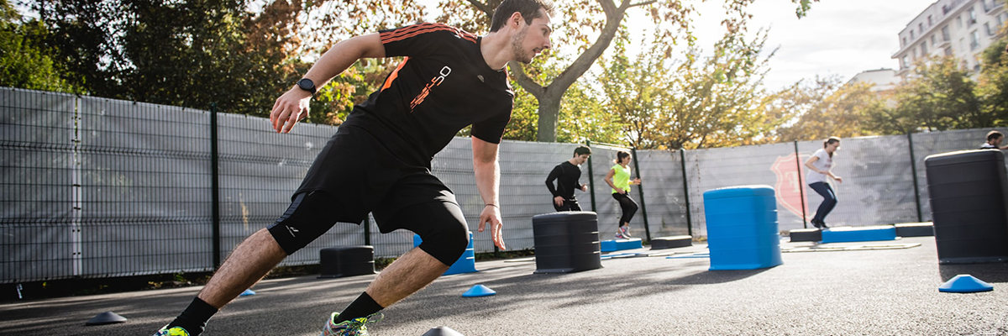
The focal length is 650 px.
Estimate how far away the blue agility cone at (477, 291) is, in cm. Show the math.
Edge pixels: (461, 294), (496, 292)
True size ~ 28.9 cm
Apparent size = sqrt((496 - 461)**2 + (294 - 292)**2) = 35 px
Distance from the camera = focal length * true size / apparent size = 650 * 28.9 / 35 = 536.7 cm
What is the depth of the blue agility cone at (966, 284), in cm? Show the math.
Edge pixels: (938, 286), (993, 286)
True size ~ 33.8 cm
Apparent size = 993 - 938 = 55 px
Distance from the camera = focal length * true size / apparent size = 650 * 33.8 / 55 = 399.5 cm
